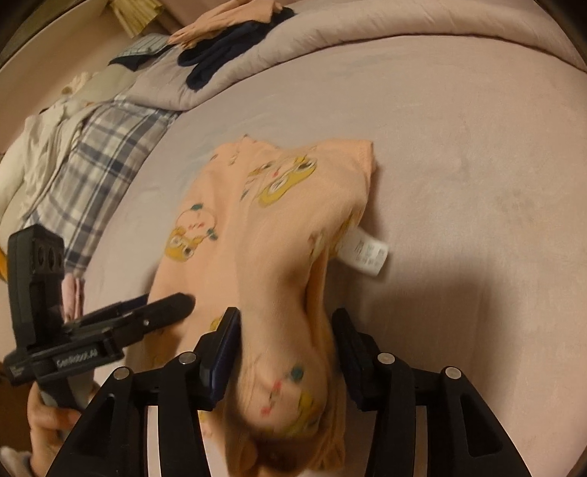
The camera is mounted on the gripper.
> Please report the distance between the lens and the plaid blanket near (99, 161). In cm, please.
46.6 cm
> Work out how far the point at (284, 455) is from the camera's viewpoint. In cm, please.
6.3 cm
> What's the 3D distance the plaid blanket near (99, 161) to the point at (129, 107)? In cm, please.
25.0 cm
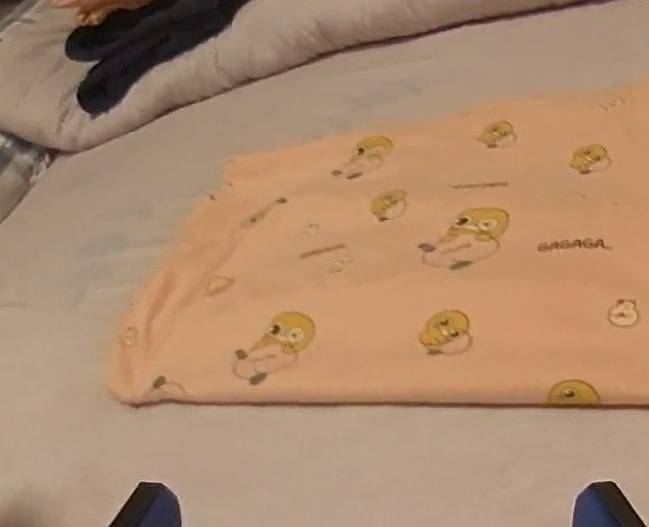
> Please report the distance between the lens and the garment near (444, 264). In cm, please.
28.9 cm
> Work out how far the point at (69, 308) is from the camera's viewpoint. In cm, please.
49.3 cm
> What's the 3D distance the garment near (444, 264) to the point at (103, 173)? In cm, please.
55.3 cm
